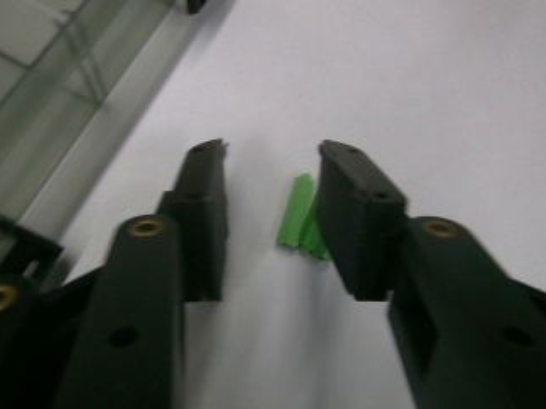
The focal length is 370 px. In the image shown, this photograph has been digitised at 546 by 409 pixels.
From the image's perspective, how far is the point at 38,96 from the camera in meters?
0.082

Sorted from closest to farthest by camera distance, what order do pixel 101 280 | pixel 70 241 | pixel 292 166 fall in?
1. pixel 101 280
2. pixel 70 241
3. pixel 292 166

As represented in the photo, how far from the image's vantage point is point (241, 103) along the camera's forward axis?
13.4cm

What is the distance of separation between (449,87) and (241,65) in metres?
0.087

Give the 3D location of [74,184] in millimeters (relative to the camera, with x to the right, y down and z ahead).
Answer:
(-63, -6, 114)

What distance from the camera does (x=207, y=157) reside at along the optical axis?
10.0 centimetres

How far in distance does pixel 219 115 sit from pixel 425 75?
0.088m

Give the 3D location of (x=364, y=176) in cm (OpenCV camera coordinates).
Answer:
(2.1, -0.7, 8.9)

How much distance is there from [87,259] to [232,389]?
0.059 meters

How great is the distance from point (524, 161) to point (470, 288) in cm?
11.9

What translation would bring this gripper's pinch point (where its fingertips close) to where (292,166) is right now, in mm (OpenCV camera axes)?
(9, -9, 24)

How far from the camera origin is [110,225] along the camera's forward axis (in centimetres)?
11.3

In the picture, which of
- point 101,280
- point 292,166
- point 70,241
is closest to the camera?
point 101,280

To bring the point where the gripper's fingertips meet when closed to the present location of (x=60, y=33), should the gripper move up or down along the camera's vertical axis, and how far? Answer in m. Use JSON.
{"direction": "up", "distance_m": 0.035}

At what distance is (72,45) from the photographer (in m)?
0.086

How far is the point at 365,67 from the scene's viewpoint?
0.149 metres

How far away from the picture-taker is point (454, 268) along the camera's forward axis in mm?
68

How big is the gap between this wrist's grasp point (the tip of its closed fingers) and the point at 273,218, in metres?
0.020

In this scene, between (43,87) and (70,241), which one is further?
(70,241)

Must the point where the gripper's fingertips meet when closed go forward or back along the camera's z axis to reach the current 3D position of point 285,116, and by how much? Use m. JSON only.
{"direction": "forward", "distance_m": 0.028}

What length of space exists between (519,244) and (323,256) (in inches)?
3.13

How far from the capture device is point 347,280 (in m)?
0.092

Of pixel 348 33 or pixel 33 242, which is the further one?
pixel 348 33

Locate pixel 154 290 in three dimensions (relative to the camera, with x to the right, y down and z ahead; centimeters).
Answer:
(-2.0, 1.4, 6.0)

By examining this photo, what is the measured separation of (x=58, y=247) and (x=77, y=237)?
10mm

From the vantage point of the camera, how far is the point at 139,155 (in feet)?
0.395

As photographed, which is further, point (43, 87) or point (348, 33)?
point (348, 33)
